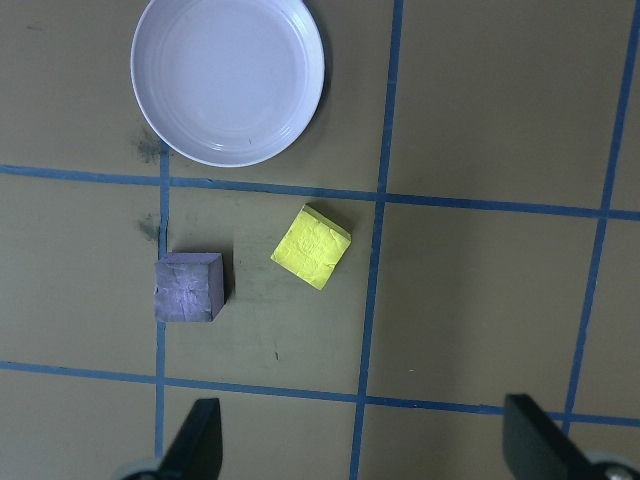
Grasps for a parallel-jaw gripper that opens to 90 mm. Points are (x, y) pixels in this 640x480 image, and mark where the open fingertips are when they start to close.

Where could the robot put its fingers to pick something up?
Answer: [[151, 281], [232, 288]]

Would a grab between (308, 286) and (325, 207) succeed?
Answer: Yes

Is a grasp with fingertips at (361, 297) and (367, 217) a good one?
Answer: No

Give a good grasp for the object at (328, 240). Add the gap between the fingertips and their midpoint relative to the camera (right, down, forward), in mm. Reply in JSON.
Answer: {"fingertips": [[281, 223], [345, 264]], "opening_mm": 81, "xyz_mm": [-13, 8, 492]}

